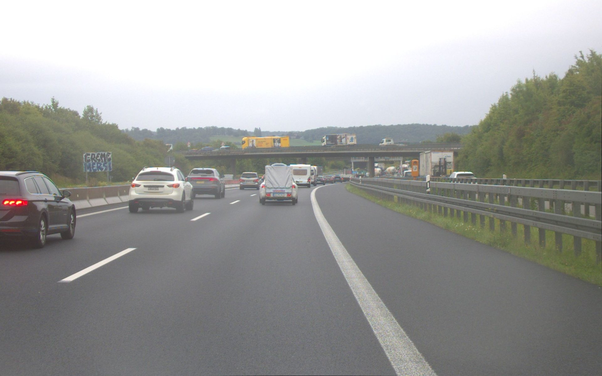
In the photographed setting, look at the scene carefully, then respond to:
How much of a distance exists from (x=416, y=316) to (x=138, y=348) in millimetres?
3304

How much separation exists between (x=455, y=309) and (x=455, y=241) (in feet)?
36.7

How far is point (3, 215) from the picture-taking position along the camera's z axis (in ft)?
62.1

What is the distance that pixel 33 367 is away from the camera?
8.39 metres

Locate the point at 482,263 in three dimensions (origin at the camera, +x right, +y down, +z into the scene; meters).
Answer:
(3.05, 1.30, 17.86)

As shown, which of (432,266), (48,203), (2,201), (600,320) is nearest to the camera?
(600,320)

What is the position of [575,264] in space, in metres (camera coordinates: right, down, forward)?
(4.50, 1.30, 17.48)

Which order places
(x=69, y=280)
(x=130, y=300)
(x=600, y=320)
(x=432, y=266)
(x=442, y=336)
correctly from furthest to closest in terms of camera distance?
(x=432, y=266) → (x=69, y=280) → (x=130, y=300) → (x=600, y=320) → (x=442, y=336)

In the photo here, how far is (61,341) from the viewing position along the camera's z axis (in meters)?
9.48

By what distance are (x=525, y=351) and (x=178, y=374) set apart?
3050mm

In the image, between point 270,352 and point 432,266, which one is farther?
point 432,266

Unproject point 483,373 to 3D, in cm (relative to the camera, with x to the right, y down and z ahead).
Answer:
(141, 143, 820)

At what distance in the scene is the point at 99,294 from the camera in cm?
1290

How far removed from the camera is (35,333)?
9978 mm

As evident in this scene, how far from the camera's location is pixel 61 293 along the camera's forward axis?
514 inches

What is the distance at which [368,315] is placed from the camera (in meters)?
11.1

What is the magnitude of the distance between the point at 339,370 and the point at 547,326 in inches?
131

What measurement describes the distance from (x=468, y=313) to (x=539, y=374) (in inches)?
135

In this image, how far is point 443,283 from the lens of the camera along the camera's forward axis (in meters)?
14.6

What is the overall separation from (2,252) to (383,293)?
8.45m

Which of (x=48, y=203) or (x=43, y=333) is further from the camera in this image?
(x=48, y=203)

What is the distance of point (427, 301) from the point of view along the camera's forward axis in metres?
12.7
